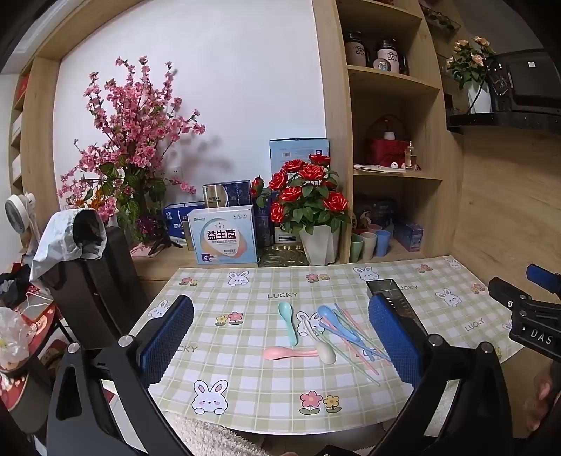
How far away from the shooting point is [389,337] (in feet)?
0.279

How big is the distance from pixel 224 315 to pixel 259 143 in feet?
2.658

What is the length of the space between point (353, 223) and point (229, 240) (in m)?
0.561

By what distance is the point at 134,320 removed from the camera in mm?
729

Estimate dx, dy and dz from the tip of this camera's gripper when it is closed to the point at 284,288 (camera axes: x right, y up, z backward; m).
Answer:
(0.019, -0.143, -0.553)

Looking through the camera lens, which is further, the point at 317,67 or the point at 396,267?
the point at 317,67

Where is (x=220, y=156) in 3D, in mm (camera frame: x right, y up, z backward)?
(-300, 396, -1033)

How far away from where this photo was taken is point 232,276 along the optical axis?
77.2 cm

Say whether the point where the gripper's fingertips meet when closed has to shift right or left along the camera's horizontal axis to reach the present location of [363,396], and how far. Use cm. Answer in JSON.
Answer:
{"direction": "right", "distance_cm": 16.4}

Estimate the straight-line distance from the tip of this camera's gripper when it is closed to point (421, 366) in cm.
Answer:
9.3

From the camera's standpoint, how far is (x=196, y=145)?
101.2 cm

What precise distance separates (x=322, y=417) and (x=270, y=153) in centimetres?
96.7

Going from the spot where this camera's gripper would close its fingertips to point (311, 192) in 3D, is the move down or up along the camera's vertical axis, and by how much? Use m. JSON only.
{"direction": "up", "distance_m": 0.163}

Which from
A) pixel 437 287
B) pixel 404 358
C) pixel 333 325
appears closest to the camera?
pixel 404 358

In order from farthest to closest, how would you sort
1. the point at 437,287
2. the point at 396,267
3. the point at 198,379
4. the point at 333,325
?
the point at 396,267
the point at 437,287
the point at 333,325
the point at 198,379

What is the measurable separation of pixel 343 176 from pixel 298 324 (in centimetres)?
52.6

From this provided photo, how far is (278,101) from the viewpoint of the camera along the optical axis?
36.48 inches

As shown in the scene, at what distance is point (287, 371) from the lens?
392 millimetres

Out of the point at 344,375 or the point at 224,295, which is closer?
the point at 344,375

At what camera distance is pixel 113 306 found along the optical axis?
24.45 inches

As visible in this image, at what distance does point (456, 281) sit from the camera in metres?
0.592

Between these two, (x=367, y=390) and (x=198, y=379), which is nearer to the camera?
(x=367, y=390)

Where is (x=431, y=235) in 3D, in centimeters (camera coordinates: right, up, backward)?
(67.3, -1.0, -78.1)

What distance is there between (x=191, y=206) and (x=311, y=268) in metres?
0.670

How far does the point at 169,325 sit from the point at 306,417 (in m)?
0.365

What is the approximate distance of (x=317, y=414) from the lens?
0.287 meters

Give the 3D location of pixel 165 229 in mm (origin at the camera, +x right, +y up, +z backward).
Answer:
(-628, 19, -1076)
